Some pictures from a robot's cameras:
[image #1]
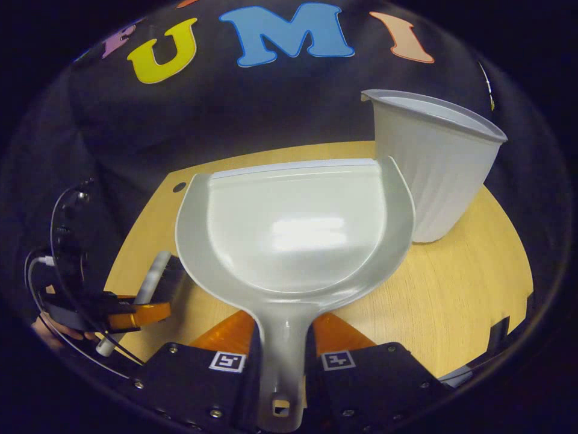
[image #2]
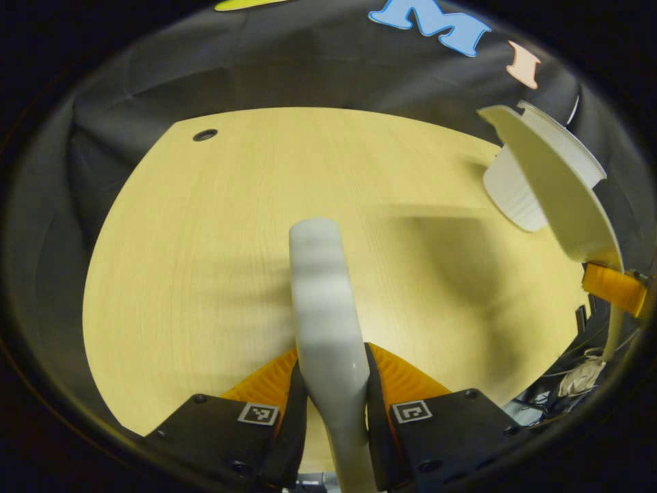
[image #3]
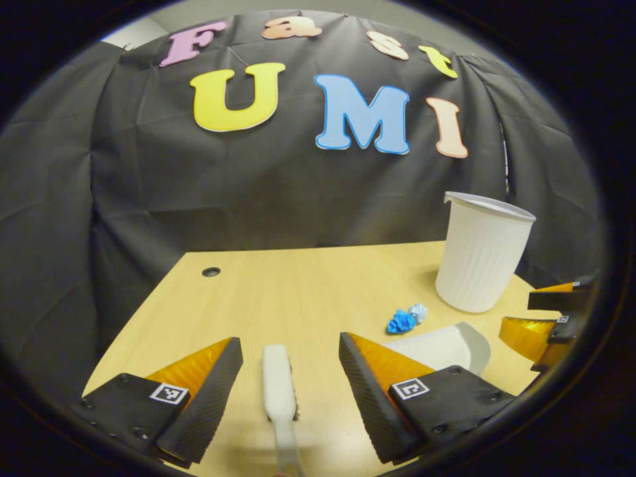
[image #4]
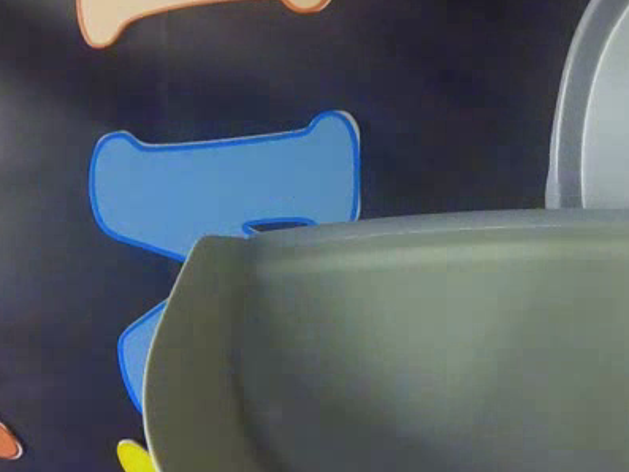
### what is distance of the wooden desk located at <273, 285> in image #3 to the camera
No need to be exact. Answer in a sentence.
Along the camera's viewing axis, the wooden desk located at <273, 285> in image #3 is 0.50 metres out.

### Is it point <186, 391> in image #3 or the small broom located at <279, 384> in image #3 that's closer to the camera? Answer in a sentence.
In the depth comparison of point <186, 391> in image #3 and the small broom located at <279, 384> in image #3, the closer one is point <186, 391> in image #3.

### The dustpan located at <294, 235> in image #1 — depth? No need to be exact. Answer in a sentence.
The dustpan located at <294, 235> in image #1 appears at a camera distance of 0.18 metres.

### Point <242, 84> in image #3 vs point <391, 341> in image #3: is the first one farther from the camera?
yes

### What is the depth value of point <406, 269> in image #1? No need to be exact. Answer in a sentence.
The photo places point <406, 269> in image #1 at a depth of 0.23 metres.

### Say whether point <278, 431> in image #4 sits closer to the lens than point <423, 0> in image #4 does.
yes

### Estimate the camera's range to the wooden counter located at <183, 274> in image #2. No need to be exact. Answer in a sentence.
The wooden counter located at <183, 274> in image #2 is at a depth of 0.22 metres.

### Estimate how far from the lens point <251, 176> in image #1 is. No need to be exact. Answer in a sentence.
The distance from the camera to point <251, 176> in image #1 is 0.19 metres.

